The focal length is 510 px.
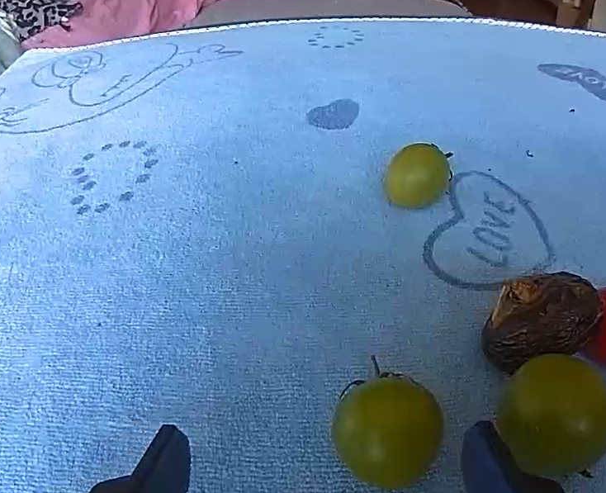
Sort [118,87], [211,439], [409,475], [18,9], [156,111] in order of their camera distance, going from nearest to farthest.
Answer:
[409,475] < [211,439] < [156,111] < [118,87] < [18,9]

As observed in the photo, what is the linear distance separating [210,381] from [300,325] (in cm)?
3.7

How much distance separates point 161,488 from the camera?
3.58 inches

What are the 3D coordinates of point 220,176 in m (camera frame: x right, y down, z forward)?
(-0.041, -0.035, 0.246)

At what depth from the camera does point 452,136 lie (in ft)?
0.891

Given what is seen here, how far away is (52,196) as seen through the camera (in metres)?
0.244

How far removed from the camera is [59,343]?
170mm

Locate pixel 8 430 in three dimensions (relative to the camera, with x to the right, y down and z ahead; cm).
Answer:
(-9.9, 5.8, 14.1)

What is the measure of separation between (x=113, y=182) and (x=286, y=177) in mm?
90

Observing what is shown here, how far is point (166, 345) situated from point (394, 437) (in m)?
0.086

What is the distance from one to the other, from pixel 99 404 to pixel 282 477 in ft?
0.213

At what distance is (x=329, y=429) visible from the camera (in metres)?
0.143

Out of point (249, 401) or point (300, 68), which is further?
point (300, 68)

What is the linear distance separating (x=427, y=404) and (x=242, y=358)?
0.213ft

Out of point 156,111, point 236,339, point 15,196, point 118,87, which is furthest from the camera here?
point 118,87

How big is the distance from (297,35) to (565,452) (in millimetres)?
405

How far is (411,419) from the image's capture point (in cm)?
12.2

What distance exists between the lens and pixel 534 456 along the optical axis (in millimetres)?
114

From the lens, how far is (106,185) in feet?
0.813

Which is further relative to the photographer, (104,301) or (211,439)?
(104,301)

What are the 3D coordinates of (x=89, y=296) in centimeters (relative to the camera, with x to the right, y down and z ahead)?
(-8.4, 1.8, 18.7)

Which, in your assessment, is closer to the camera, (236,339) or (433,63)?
(236,339)

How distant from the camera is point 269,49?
0.386 metres
